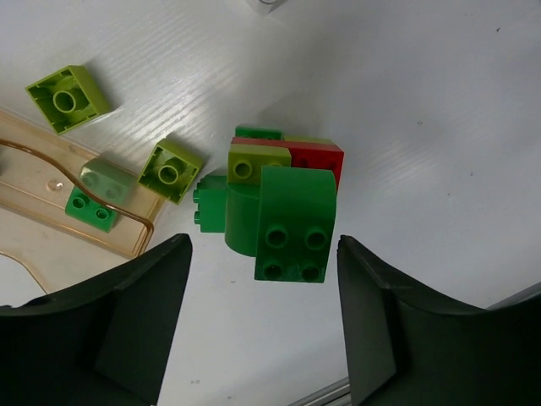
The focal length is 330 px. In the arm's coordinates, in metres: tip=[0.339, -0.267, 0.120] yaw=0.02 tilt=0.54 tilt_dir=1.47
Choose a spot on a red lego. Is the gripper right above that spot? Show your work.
Red lego: at (313, 156)
Spot straight below the gripper: (257, 243)
Offset right in the picture ≈ 0.033 m
Offset up in the picture ≈ 0.030 m
Picture right, in the arm's axes = (cos(yaw), sin(yaw)) = (cos(0.02), sin(0.02)) = (1.000, 0.020)
Picture up, in the arm's axes = (-sin(yaw), cos(yaw)) = (-0.020, 1.000)
Move = offset right × picture right + offset up × picture up = 0.033 × (1.000, 0.020) + 0.030 × (-0.020, 1.000) = (0.032, 0.031) m
New position = tip + move = (0.339, -0.267) + (0.032, 0.031) = (0.371, -0.236) m
Length of the move = √(0.032² + 0.031²) = 0.045 m
Lined up (within 0.02 m)? 0.045 ≥ 0.02, so no
